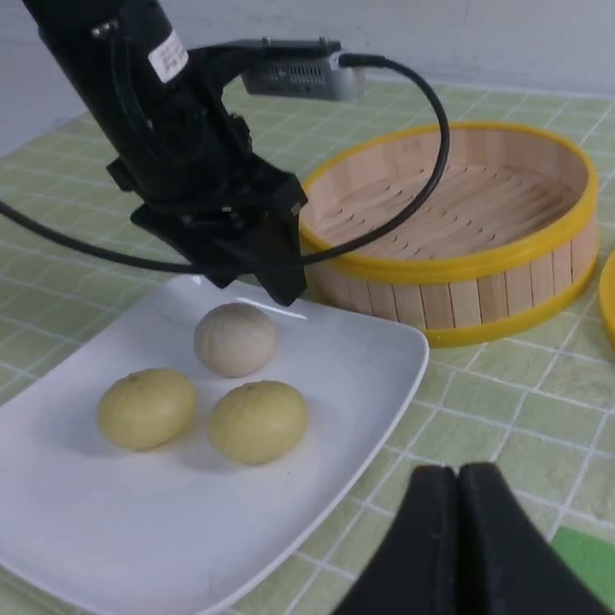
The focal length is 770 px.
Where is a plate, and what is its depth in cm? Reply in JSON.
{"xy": [73, 530], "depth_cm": 42.1}
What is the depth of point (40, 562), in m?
0.402
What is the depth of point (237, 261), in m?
0.422
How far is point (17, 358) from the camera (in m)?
0.576
